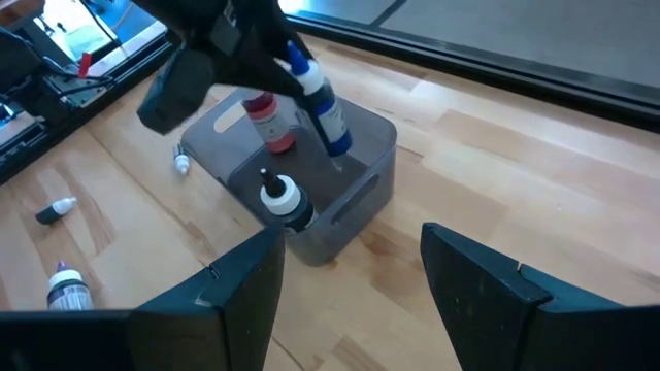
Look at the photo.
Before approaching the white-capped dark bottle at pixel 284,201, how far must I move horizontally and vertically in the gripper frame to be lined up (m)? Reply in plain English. To line the gripper up with the white-capped dark bottle at pixel 284,201 in its own frame, it should move 0.044 metres to the left and 0.042 metres down.
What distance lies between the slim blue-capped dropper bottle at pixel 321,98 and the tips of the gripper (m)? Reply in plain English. The separation between the fingertips and the slim blue-capped dropper bottle at pixel 321,98 measures 0.193 metres.
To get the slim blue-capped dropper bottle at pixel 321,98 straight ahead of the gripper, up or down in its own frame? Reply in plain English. In the tool frame, pointing straight at the slim blue-capped dropper bottle at pixel 321,98 requires the gripper to move up.
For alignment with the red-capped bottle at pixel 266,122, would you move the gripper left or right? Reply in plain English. In this image, the red-capped bottle at pixel 266,122 sits on the gripper's left.
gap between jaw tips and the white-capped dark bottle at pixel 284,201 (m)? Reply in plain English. Distance from the claw tips to the white-capped dark bottle at pixel 284,201 is estimated at 0.142 metres.
